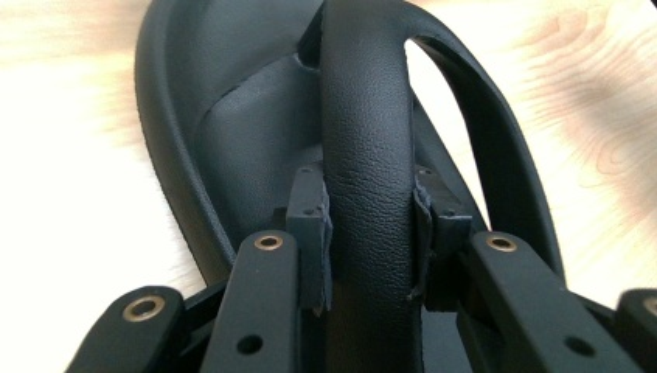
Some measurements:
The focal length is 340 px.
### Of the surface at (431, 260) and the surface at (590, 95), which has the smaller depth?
The surface at (431, 260).

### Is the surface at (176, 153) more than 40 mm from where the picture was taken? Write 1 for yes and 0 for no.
1

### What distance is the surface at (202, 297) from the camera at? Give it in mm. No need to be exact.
70 mm.

